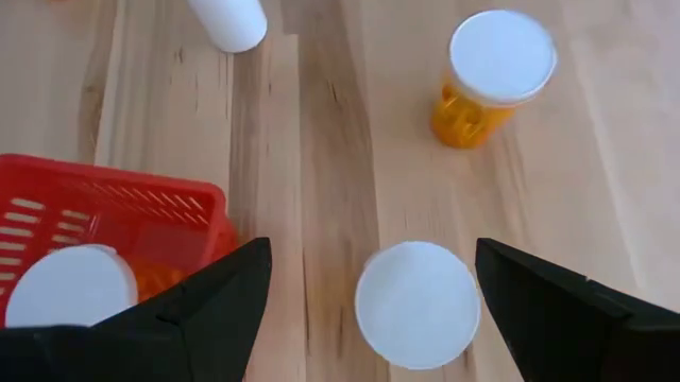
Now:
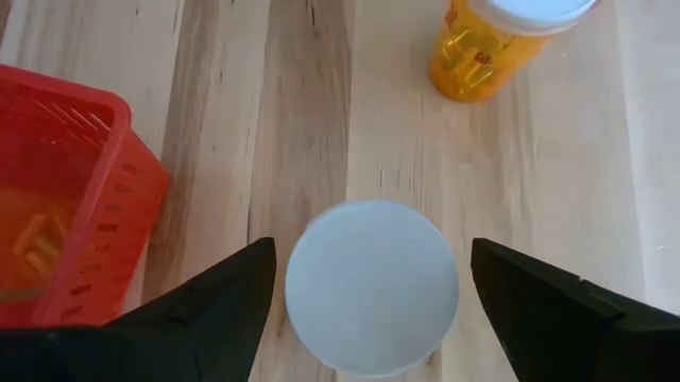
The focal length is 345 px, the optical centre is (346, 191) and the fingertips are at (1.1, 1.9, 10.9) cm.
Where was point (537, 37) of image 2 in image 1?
[507, 108]
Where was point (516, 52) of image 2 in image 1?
[496, 116]
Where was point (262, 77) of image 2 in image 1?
[300, 146]
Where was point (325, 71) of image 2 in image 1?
[350, 136]
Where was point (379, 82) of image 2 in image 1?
[394, 139]
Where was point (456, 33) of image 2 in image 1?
[448, 98]
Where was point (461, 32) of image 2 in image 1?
[452, 98]
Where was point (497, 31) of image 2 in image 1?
[478, 104]
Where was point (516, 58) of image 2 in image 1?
[497, 120]
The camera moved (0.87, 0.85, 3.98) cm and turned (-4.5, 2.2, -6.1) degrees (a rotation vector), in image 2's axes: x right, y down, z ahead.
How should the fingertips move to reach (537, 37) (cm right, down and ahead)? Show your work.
In image 1: (507, 108)
Lens distortion: small
Without the rotation = (507, 108) rotated by (4.5, -2.2, 6.1) degrees = (504, 98)
Shift in y = 98 - 37 = 61 px
Pixels from centre = 98 - 191 = -93 px
Depth = (focal length * move down - pixels from centre * move ahead) / shift = (345 * 0.85 - (-93) * 3.98) / 61 = (293.25 - (-370.14)) / 61 = 663.39 / 61 = 10.9 cm
Right of the camera = (x - centre x) * depth / focal length = (537 - 346) * 10.9 / 345 = 6.0 cm
Down from the camera = (y - centre y) * depth / focal length = (37 - 191) * 10.9 / 345 = -4.9 cm
From the fingertips = (right, down, depth) - fingertips = (6.0, -4.9, 10.9) - (1.1, 1.9, 10.9) = (4.9, -6.8, 0.0) cm
If I closed now, would that point be between the fingertips? no
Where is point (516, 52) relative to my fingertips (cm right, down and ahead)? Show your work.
In image 1: (496, 116)
Lens distortion: small
Without the rotation = (496, 116) rotated by (4.5, -2.2, 6.1) degrees = (492, 104)
Shift in y = 104 - 52 = 52 px
Pixels from centre = 104 - 191 = -87 px
Depth = (focal length * move down - pixels from centre * move ahead) / shift = (345 * 0.85 - (-87) * 3.98) / 52 = (293.25 - (-346.26)) / 52 = 639.51 / 52 = 12.3 cm
Right of the camera = (x - centre x) * depth / focal length = (516 - 346) * 12.3 / 345 = 6.1 cm
Down from the camera = (y - centre y) * depth / focal length = (52 - 191) * 12.3 / 345 = -5.0 cm
From the fingertips = (right, down, depth) - fingertips = (6.1, -5.0, 12.3) - (1.1, 1.9, 10.9) = (5.0, -6.9, 1.4) cm
If I closed now, would that point be between the fingertips? no
